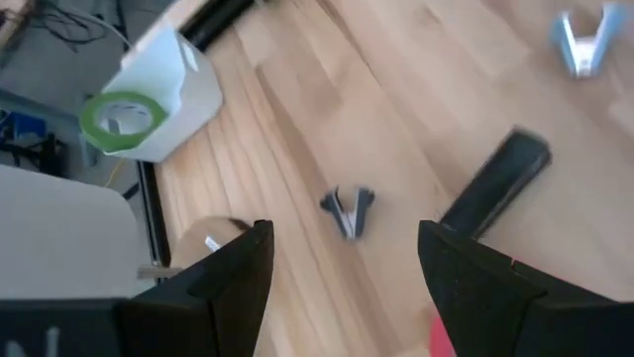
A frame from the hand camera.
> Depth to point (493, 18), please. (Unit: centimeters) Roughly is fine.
33
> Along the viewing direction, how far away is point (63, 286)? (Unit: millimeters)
207
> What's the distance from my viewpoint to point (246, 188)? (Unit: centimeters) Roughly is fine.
44
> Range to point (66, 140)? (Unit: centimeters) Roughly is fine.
271
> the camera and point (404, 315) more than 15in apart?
no
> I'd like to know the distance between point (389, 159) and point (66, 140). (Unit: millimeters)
3265
